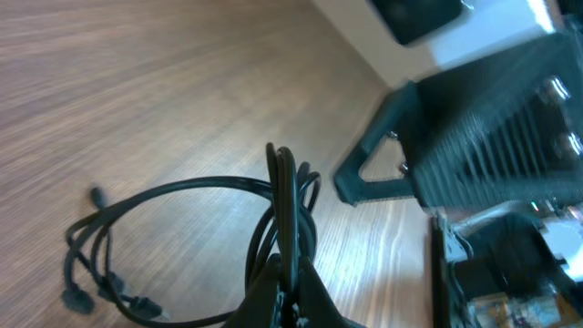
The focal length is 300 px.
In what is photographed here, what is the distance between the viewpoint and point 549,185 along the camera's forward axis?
0.109 meters

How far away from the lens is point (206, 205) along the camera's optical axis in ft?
0.939

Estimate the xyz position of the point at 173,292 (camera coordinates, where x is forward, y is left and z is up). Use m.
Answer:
(0.229, 0.092, -0.100)

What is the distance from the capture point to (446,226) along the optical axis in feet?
1.832

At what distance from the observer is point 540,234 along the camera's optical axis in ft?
1.279

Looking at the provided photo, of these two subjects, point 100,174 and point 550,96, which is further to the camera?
point 100,174

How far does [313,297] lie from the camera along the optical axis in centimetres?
6.5

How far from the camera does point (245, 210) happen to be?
1.027ft

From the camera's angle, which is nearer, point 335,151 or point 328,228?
point 328,228

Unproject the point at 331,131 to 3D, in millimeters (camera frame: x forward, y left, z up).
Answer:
(512, -67, 58)

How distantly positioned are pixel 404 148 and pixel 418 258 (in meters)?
0.387

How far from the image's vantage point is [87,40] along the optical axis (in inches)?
11.64

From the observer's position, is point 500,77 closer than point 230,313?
Yes

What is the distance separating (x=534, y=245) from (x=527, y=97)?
391 millimetres

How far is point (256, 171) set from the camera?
35.1 cm

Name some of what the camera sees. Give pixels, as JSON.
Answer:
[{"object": "cords", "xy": [287, 196]}]

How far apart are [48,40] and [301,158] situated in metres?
0.301
